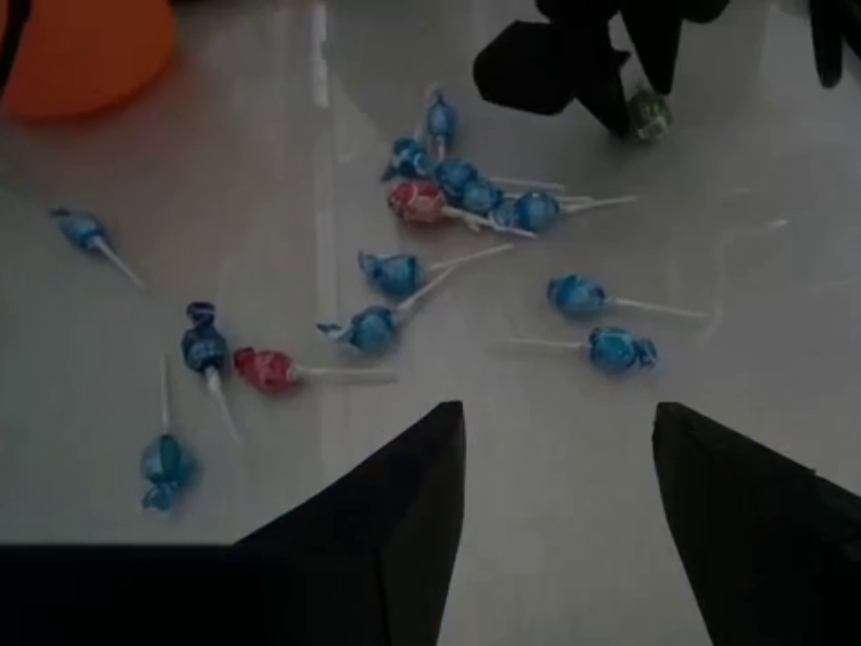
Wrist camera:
The distance separating the stick seen at <101, 244> from the fingertips is 35.5 cm.
Measured left/right from the fingertips, the red-wrapped lollipop seen at <268, 368> sits 13.3 cm to the left.
In the pointing direction, the distance still to close between the jaws and the red-wrapped lollipop seen at <268, 368> is 17.0 cm.
